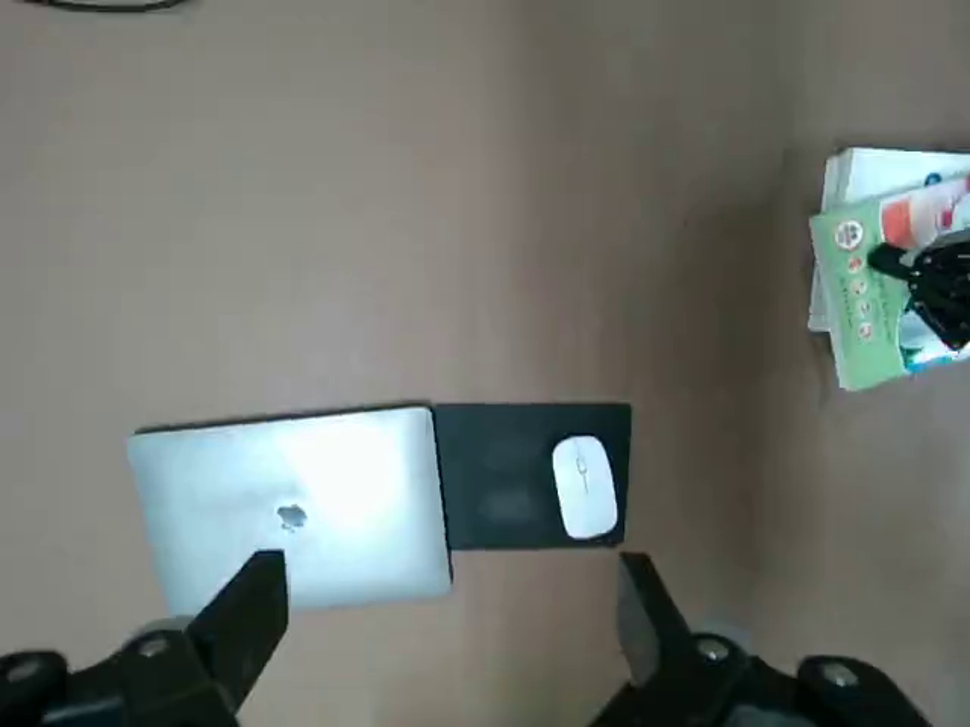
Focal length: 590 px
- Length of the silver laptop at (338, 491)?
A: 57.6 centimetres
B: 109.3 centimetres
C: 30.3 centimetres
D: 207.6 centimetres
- C
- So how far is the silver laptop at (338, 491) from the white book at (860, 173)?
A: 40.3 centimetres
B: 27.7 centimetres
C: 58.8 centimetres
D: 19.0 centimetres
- C
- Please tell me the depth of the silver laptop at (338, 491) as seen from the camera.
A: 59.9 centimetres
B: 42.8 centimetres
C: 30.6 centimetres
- A
